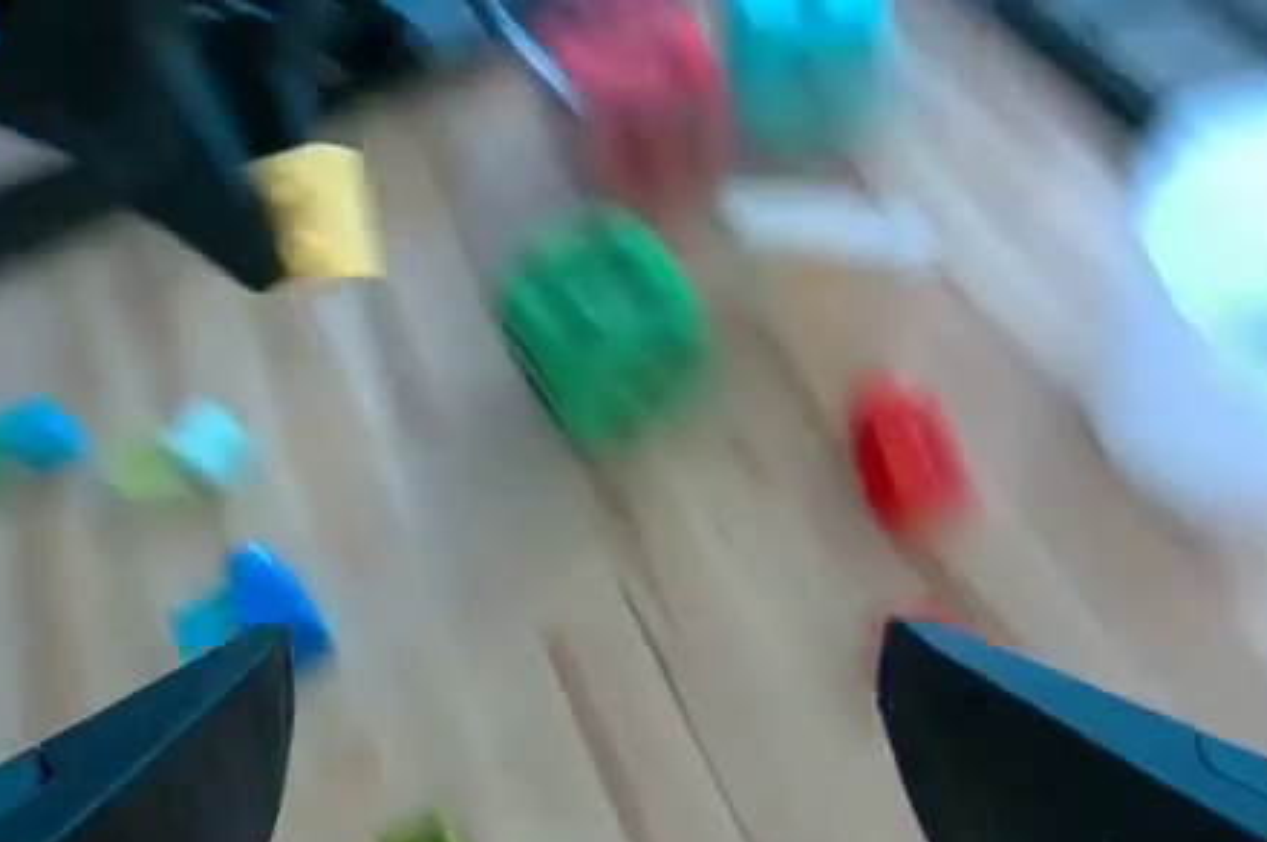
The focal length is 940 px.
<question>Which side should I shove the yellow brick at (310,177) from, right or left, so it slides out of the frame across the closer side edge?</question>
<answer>right</answer>
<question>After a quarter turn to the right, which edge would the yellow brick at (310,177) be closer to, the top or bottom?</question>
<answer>top</answer>
